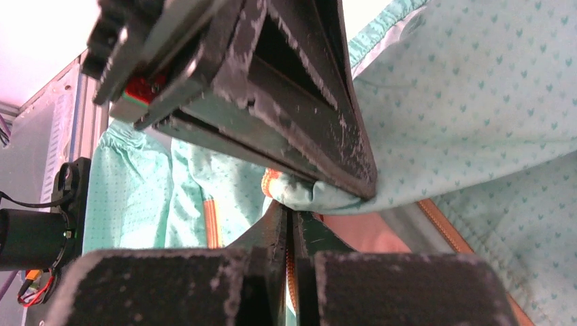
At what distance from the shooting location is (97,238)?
0.972ft

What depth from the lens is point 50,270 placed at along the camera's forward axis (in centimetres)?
32.3

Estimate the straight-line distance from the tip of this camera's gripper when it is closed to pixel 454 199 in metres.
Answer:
0.090

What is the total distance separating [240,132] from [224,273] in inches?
1.91

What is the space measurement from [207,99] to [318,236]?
52 millimetres

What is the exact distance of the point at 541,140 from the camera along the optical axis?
11.8 centimetres

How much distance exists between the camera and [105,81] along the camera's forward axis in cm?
6.6

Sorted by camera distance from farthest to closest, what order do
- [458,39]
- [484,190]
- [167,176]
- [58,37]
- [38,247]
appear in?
1. [58,37]
2. [38,247]
3. [167,176]
4. [484,190]
5. [458,39]

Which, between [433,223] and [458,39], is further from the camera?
[433,223]

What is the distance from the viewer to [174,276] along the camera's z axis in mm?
32

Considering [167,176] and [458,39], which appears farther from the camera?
[167,176]

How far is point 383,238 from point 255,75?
129mm

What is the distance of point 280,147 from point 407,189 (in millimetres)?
67

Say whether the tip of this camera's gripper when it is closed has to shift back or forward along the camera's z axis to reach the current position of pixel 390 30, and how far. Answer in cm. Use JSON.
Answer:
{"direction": "forward", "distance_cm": 5.1}

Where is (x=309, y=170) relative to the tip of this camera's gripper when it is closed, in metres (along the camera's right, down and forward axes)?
(0.007, -0.016, -0.054)

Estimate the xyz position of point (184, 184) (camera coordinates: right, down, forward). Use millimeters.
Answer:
(-83, 16, 227)

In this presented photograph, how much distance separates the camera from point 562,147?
12.0 cm

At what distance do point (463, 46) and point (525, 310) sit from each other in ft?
0.397

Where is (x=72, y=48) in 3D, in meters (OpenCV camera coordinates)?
(-0.355, -0.187, 0.470)

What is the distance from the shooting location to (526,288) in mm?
134

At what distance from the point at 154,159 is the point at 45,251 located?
169 millimetres

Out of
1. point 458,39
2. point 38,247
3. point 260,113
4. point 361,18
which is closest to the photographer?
point 260,113

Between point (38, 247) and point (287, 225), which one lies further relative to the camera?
point (38, 247)

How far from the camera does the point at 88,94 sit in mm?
426

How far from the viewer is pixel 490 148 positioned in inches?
4.72

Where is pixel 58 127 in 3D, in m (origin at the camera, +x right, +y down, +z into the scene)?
(-0.354, -0.055, 0.441)

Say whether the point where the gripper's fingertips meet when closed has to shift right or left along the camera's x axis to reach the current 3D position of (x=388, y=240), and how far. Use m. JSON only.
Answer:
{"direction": "right", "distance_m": 0.056}
